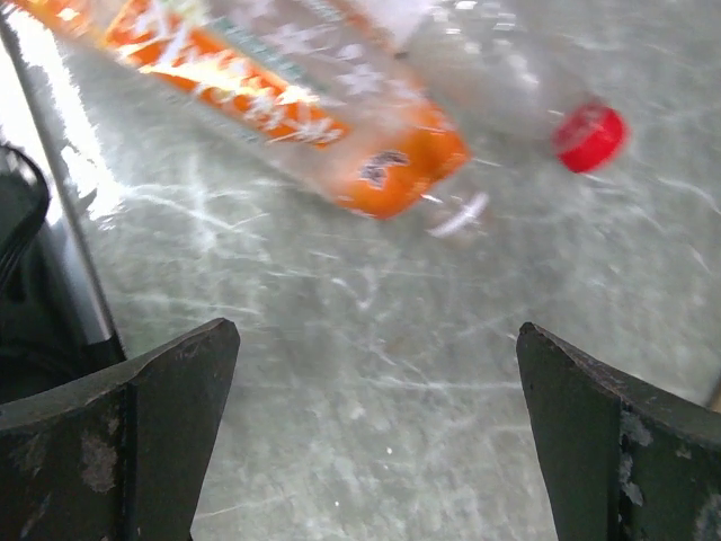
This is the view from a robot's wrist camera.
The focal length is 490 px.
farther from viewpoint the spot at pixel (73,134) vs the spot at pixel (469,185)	spot at pixel (469,185)
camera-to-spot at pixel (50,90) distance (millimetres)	205
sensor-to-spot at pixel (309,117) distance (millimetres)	176
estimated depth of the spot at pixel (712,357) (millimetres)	323
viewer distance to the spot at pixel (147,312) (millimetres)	237
